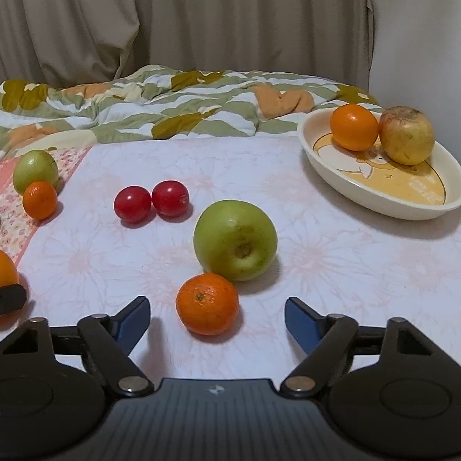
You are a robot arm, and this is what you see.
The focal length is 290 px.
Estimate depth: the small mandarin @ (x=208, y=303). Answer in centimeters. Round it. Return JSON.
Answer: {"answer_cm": 15}
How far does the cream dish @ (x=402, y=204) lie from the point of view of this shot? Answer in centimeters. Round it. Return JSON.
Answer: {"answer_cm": 18}
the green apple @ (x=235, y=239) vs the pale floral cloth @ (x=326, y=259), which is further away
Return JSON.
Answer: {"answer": "pale floral cloth"}
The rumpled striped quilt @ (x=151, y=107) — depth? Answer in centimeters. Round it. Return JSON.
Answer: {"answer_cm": 87}
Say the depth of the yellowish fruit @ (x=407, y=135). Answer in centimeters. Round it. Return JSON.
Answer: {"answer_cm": 23}
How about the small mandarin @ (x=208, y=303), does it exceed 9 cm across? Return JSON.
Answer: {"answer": false}
